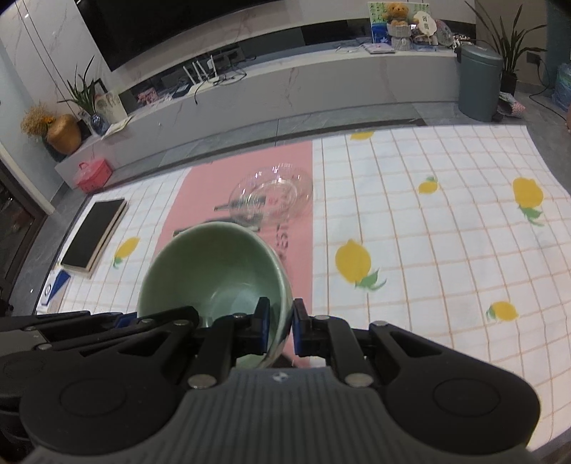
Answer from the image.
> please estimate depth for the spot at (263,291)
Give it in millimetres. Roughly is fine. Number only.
159
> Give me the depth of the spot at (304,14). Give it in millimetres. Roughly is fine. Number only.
1132
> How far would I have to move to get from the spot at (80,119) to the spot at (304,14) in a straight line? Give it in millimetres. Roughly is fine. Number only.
1931
